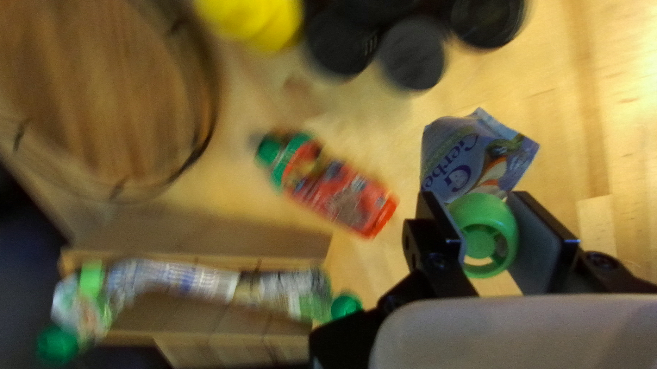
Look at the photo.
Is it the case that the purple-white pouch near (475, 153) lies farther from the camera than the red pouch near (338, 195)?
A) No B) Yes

A)

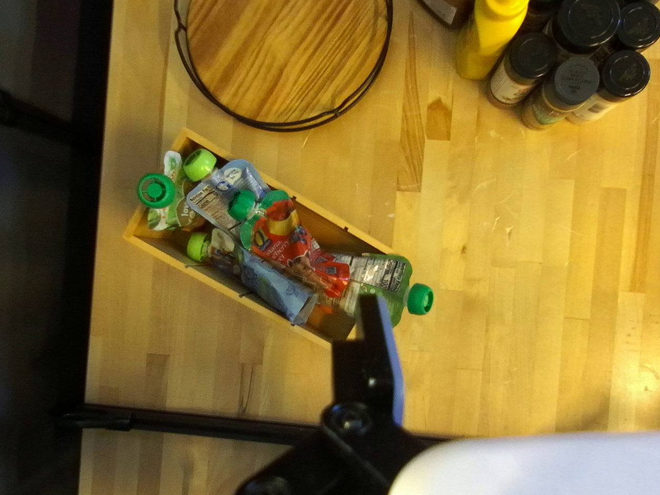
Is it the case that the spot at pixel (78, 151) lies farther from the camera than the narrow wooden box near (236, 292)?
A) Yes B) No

A)

